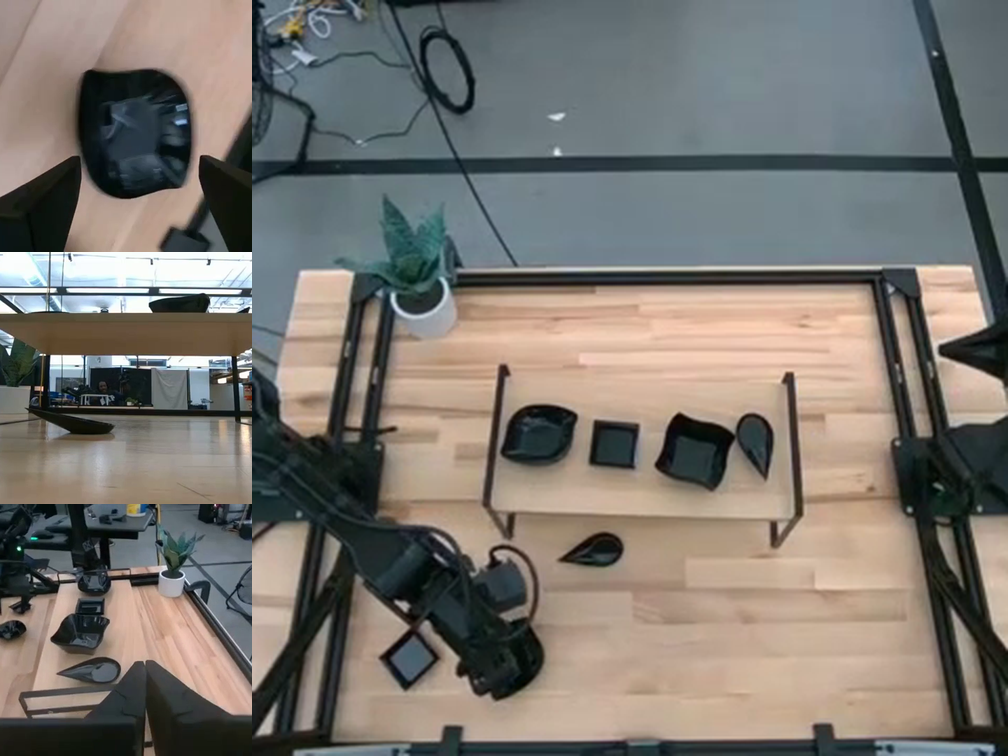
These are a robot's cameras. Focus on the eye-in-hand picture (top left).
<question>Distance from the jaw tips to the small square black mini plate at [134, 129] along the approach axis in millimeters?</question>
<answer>43 mm</answer>
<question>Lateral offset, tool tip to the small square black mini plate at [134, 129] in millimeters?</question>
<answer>left 2 mm</answer>
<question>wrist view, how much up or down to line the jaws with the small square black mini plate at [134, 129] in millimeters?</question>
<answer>up 4 mm</answer>
